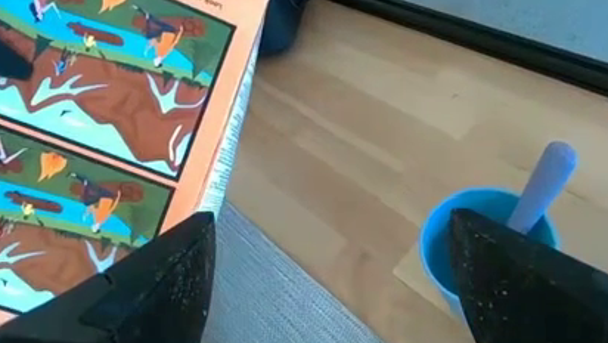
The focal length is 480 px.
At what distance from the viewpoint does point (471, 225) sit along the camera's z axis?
0.095 m

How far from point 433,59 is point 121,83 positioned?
34.9 centimetres

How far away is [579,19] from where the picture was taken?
5.059 feet

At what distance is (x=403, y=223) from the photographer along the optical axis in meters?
0.440

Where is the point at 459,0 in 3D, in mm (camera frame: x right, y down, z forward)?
(572, -629, 1757)

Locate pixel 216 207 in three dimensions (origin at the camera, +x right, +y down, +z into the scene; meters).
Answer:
(-0.063, 0.026, 0.341)

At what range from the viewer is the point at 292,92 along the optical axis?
1.886ft

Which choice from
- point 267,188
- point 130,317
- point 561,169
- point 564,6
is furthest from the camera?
point 564,6

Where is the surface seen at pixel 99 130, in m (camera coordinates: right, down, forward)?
(-0.133, -0.026, 0.304)

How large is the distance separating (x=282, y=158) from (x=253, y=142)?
4.9 centimetres

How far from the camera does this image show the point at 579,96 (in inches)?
17.65

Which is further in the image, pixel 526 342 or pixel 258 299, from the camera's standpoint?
pixel 258 299

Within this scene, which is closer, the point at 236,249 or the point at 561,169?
the point at 561,169

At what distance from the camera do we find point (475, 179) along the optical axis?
1.442 ft

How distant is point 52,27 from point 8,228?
12.9 centimetres

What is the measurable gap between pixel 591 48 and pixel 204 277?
1699 millimetres

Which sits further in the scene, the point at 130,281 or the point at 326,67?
the point at 326,67

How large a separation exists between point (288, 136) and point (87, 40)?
27.5 cm

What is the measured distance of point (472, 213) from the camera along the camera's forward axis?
102mm

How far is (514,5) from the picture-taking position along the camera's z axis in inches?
65.48

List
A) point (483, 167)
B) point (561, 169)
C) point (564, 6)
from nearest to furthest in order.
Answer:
point (561, 169), point (483, 167), point (564, 6)

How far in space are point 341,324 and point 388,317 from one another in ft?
0.132

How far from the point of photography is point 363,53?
569 mm
